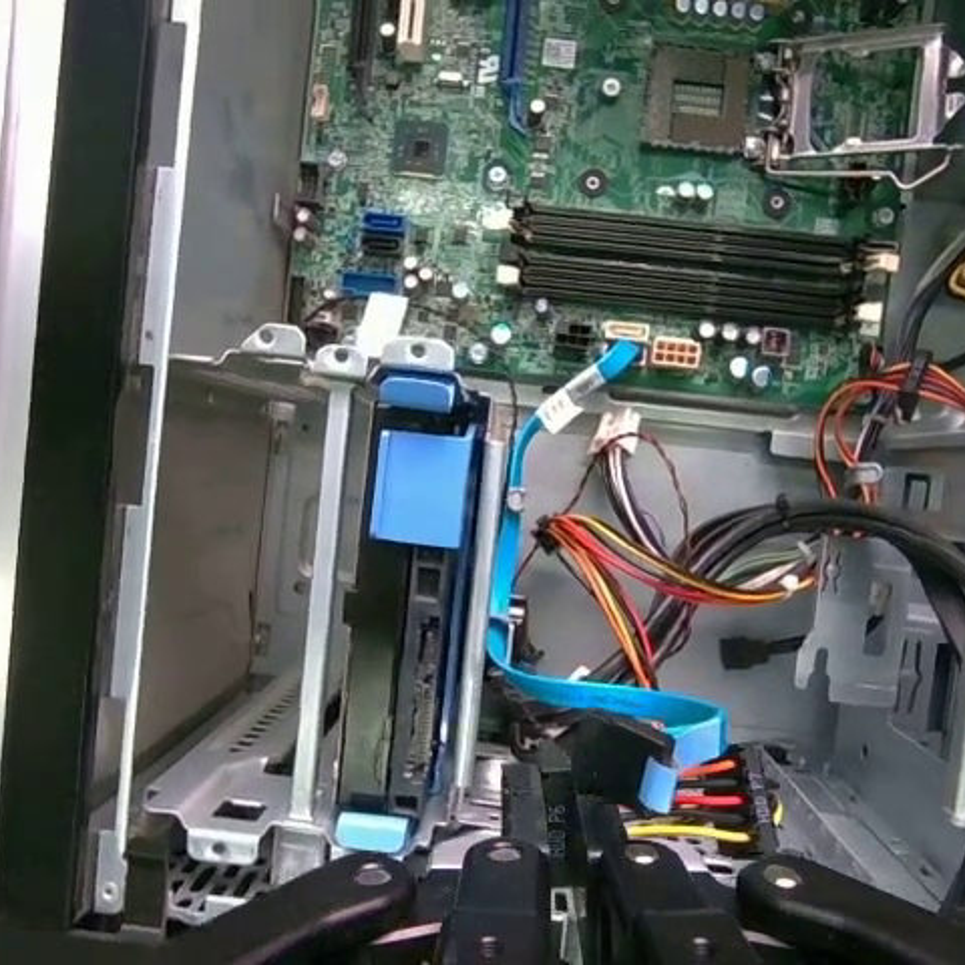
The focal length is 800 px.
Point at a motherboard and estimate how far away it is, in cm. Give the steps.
Location: (535, 169)
Edge pixels: (299, 166), (901, 209)
Apparent size = √((901 - 299)² + (209 - 166)²) = 604 px
Actual size ≈ 24.5 cm
Distance = focal length × actual size / apparent size = 800 × 24.5 / 604 = 32.5 cm
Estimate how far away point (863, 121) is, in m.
0.321
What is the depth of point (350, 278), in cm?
32.4
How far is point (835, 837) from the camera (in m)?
0.245
